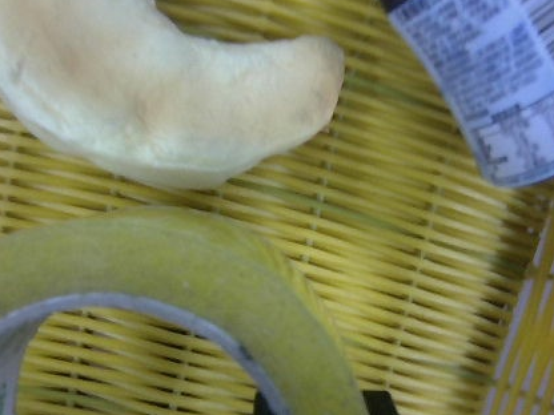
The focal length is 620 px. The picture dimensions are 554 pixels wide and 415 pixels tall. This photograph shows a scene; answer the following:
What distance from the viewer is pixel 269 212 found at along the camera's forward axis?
214 mm

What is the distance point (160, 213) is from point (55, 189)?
79mm

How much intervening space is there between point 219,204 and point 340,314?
59 mm

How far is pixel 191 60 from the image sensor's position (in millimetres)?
172

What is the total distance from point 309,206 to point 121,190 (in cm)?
6.5

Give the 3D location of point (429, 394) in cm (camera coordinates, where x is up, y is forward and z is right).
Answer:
(-6.9, 22.9, 5.6)

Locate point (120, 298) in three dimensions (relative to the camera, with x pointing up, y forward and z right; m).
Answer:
(-0.018, 0.124, -0.031)

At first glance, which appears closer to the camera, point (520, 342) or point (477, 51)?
point (477, 51)

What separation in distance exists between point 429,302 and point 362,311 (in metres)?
0.024

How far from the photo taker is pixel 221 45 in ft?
0.580

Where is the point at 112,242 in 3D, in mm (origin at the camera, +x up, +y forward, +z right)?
(-7, 122, -32)

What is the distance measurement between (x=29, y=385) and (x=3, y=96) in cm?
10.8

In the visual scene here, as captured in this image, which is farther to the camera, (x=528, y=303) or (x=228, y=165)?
(x=528, y=303)

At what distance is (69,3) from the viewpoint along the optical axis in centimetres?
16.2

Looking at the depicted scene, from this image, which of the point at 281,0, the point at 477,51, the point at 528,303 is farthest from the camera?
the point at 528,303

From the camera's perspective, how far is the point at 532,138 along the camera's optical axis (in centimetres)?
16.9

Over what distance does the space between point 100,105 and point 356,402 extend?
0.324 feet

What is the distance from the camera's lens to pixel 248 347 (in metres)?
0.124

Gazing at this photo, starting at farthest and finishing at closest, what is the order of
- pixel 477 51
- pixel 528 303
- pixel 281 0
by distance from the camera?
pixel 528 303 → pixel 281 0 → pixel 477 51

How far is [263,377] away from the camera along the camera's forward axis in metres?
0.125

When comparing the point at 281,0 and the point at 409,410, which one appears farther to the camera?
the point at 409,410

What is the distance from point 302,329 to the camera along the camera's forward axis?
0.408ft

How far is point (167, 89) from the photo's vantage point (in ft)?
0.555
